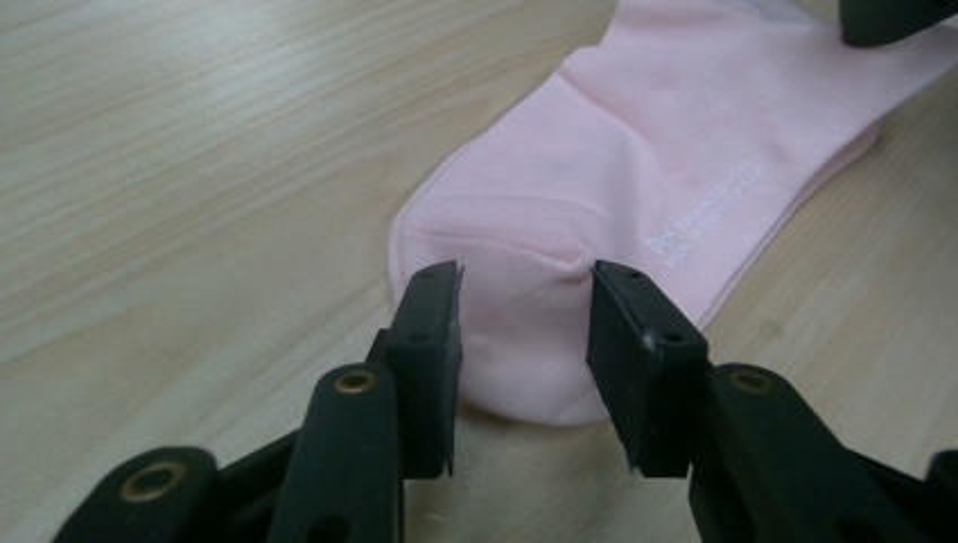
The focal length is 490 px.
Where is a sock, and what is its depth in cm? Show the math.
Pixel: (649, 166)
Edge pixels: (566, 59), (752, 259)
Apparent size = √((752 - 566)² + (259 - 59)²) = 273 px
Actual size ≈ 8.7 cm
Distance from the camera = focal length · actual size / apparent size = 490 · 8.7 / 273 = 15.6 cm
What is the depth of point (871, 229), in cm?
15.5
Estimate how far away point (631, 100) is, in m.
0.156
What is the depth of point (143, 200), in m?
0.129
